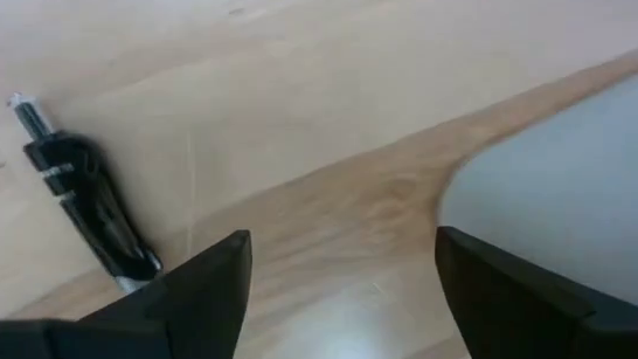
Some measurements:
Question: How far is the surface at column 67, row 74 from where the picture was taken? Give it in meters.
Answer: Looks like 0.10 meters.

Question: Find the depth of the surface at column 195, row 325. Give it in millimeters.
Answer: I'd say 67 millimeters.

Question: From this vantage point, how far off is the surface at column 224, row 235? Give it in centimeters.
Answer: About 13 centimeters.

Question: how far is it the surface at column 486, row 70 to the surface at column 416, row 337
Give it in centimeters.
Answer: Roughly 11 centimeters.

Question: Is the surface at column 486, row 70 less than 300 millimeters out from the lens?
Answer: Yes.

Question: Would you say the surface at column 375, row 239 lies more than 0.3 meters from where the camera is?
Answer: No.

